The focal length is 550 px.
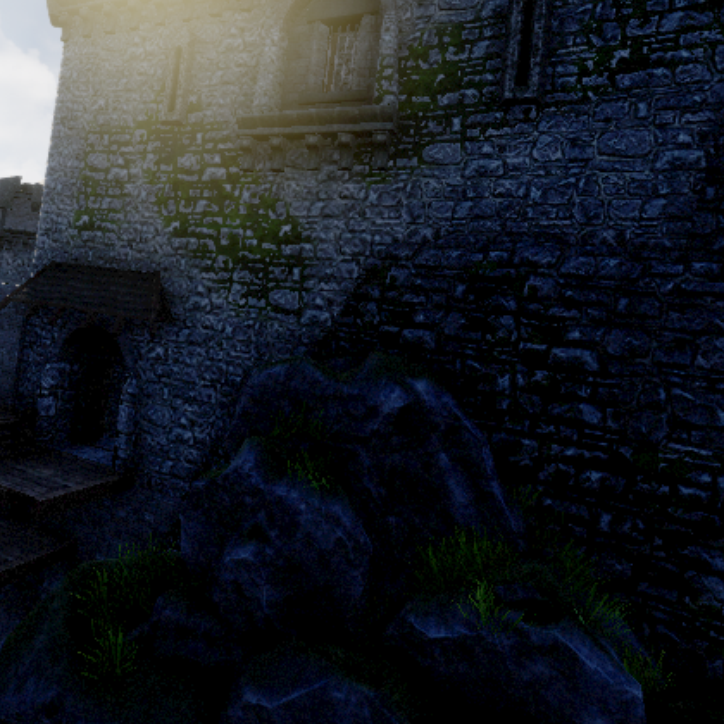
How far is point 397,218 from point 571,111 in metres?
4.08

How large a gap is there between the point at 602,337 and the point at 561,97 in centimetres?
494

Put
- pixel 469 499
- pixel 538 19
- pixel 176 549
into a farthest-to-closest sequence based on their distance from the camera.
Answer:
1. pixel 176 549
2. pixel 538 19
3. pixel 469 499

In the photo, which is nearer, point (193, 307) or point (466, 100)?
point (466, 100)

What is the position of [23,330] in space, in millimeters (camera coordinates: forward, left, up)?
(16576, 10812, 1029)

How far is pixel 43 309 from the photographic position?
1629cm

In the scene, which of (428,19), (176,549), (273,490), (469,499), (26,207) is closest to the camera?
(273,490)

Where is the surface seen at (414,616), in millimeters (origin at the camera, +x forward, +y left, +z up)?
(8319, -672, -3451)

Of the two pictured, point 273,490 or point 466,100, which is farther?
point 466,100

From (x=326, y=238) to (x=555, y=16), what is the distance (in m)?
6.72

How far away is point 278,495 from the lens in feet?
30.1

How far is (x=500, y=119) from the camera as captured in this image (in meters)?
11.5

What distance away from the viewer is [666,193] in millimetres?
10623

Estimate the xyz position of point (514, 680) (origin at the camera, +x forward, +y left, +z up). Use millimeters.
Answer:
(7797, -1858, -3922)

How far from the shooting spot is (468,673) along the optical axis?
7.91m

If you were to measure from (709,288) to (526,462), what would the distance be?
4367 mm

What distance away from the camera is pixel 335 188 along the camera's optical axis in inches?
506

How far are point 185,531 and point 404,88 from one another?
34.8 feet

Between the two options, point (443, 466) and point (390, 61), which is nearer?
point (443, 466)

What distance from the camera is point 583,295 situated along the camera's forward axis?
1072 cm

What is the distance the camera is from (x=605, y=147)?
35.8 feet

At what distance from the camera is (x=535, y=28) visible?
1108 centimetres

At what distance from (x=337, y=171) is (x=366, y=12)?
4123mm
